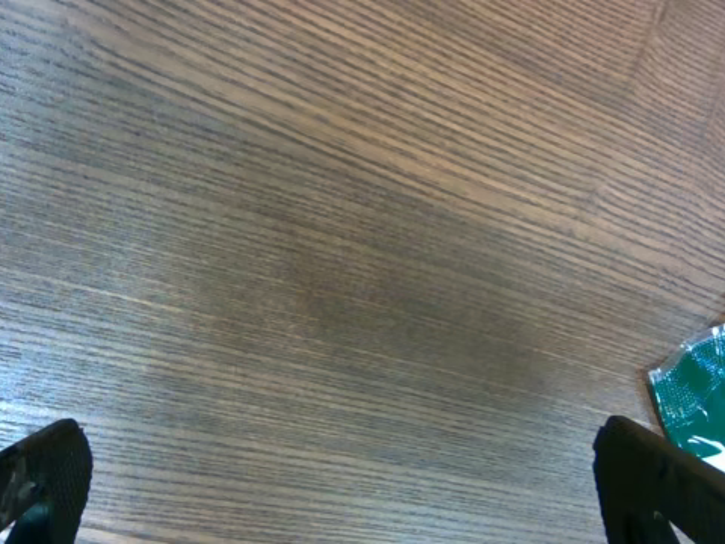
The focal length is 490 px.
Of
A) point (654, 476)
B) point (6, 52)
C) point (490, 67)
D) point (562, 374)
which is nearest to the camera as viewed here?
point (654, 476)

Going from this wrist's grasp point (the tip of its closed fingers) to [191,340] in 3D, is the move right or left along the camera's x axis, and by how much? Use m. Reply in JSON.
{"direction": "left", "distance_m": 0.045}

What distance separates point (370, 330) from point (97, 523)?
0.319ft

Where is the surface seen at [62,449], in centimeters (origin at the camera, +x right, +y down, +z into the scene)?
(-5.2, 3.1, 8.3)

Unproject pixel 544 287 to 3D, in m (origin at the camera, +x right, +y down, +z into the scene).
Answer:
(0.061, 0.005, 0.167)

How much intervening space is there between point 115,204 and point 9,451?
73 mm

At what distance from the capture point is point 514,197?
0.160m

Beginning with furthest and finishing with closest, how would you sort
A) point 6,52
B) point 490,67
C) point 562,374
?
1. point 562,374
2. point 490,67
3. point 6,52

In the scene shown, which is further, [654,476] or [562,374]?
[562,374]

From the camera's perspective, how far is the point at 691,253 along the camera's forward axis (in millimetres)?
182

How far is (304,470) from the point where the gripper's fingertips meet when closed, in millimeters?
65

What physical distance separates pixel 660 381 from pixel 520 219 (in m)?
0.086

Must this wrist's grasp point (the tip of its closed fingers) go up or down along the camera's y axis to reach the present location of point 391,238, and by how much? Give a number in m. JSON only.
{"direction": "up", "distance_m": 0.044}

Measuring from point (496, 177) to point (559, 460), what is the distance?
0.104m

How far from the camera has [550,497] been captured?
7.03 inches

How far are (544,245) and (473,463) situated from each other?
0.078m

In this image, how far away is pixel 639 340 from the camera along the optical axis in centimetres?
18.0

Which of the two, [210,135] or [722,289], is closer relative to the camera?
[210,135]

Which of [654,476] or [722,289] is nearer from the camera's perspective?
[654,476]

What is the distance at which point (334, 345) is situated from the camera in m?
0.150

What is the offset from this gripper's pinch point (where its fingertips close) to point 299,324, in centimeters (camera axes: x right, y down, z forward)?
(-1.5, -1.8, 5.1)

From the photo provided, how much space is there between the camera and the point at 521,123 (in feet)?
0.517

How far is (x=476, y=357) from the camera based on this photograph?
0.536ft

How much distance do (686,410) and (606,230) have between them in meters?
0.078

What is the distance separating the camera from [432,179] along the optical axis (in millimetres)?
152

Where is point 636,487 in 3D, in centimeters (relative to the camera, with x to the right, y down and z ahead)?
(4.5, 3.5, 8.1)

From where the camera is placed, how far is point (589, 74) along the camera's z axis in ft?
0.532
